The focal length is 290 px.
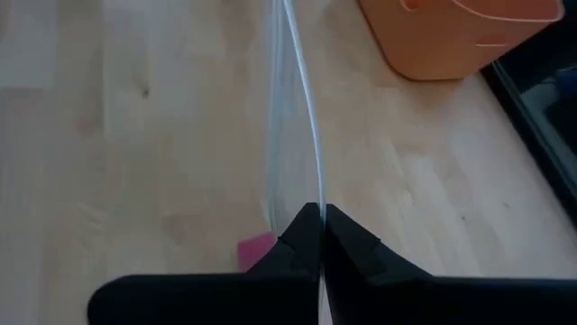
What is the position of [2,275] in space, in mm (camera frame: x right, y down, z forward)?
(-209, 81, 210)

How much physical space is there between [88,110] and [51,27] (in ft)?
0.371

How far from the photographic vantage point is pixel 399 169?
0.336 meters

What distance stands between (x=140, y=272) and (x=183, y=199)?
67mm

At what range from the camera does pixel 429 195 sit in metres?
0.331

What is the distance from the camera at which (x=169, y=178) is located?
10.58 inches

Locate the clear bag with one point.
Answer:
(314, 194)

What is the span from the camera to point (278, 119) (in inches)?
12.60

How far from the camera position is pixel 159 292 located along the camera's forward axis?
0.115 feet

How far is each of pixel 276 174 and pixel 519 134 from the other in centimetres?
36.5

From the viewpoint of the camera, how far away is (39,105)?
26.8 centimetres

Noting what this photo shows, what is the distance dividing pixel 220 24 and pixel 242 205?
0.769ft

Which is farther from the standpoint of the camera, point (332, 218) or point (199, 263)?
point (199, 263)

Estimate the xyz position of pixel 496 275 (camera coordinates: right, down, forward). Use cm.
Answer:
(21.9, 11.9, 30.8)

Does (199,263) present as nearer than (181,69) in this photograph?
Yes

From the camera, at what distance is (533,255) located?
0.332 m

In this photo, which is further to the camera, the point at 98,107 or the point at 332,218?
the point at 98,107

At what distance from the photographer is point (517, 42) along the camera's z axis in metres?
0.358
